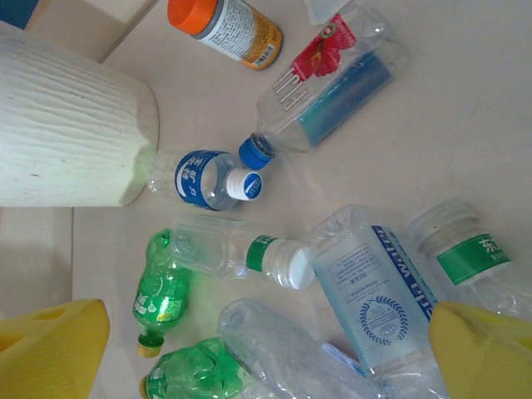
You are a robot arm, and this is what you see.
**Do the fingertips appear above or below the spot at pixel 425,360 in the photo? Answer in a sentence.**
The fingertips appear above the spot at pixel 425,360 in the photo.

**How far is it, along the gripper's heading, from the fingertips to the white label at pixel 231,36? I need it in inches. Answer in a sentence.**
The approach-axis offset between the TCP and the white label at pixel 231,36 is 10.6 in.

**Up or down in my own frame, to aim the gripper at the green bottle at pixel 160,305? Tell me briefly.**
Move the gripper down.

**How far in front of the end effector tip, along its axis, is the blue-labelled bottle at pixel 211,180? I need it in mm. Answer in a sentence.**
To be level with the blue-labelled bottle at pixel 211,180, the gripper must still advance 227 mm.

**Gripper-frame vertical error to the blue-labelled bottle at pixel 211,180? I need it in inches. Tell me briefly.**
Shift 2.2 in down.

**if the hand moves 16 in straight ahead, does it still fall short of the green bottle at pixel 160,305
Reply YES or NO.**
NO

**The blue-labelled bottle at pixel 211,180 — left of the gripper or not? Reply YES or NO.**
YES

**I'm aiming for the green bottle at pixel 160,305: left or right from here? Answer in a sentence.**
Aligning the TCP with the green bottle at pixel 160,305 requires a shift to the left.

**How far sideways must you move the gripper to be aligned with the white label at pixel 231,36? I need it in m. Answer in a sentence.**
Measured sideways from the fingers, the position of the white label at pixel 231,36 is 0.035 m to the left.

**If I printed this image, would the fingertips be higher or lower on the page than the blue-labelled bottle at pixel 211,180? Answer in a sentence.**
In the image, the fingertips appear lower than the blue-labelled bottle at pixel 211,180.

